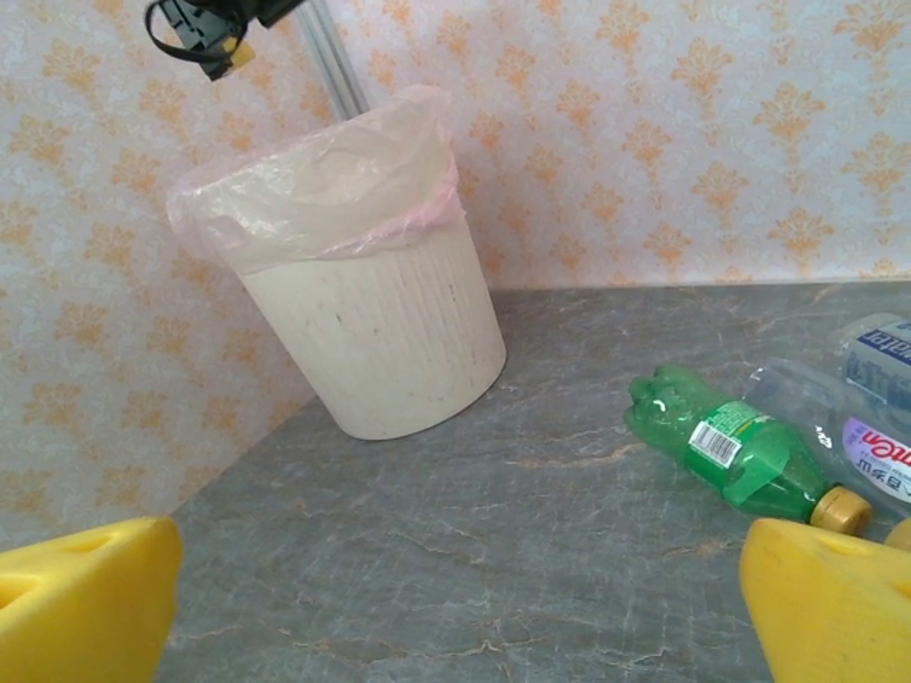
1. To slide the green bottle at [732, 448] away from the centre of the photo, which side of it should I push, left or right?
left
2. For a narrow frame that holds only half the photo, right or left, which half should go in so the green bottle at [732, 448] is included?
right
